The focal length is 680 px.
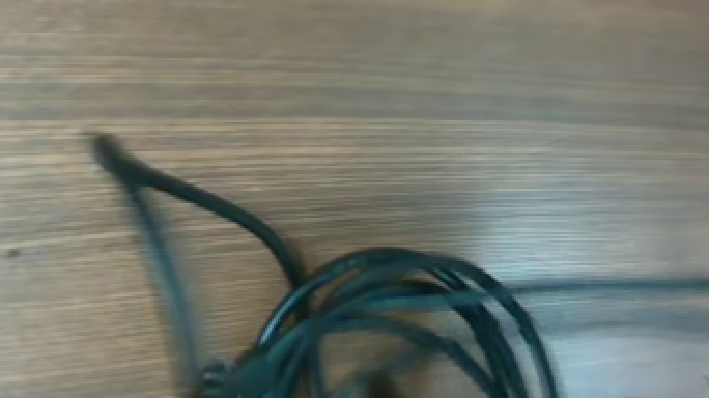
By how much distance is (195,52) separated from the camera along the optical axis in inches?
10.35

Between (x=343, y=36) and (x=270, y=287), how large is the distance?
113 millimetres

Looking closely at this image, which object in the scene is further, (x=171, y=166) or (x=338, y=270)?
(x=338, y=270)

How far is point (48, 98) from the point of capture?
237 millimetres

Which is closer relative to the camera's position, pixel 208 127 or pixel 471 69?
pixel 208 127

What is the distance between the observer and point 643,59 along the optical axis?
0.367 meters

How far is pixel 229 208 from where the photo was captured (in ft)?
0.857

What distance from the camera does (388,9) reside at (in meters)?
0.304

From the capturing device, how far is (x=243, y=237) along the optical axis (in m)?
0.262

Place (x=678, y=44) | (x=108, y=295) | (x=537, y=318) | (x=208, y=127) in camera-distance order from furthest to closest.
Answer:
(x=678, y=44)
(x=537, y=318)
(x=208, y=127)
(x=108, y=295)

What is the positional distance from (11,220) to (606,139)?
0.278 metres

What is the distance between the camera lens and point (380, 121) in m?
0.295

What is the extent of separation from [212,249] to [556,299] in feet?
0.539

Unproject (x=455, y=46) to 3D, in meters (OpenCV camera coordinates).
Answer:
(0.047, -0.072, 0.316)

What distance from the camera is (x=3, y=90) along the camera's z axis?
23.1cm

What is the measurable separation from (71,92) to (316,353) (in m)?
0.137

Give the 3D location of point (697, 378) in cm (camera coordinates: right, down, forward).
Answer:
(17.1, 8.9, 35.3)

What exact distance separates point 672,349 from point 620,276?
0.153 ft

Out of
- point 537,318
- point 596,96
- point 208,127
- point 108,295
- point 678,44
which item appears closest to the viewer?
point 108,295

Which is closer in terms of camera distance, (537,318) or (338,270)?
(338,270)

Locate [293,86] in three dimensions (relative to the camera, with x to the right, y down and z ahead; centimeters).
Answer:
(-2.6, -4.8, 27.9)

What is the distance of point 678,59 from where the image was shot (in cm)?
37.9

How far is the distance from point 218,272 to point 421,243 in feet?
0.296
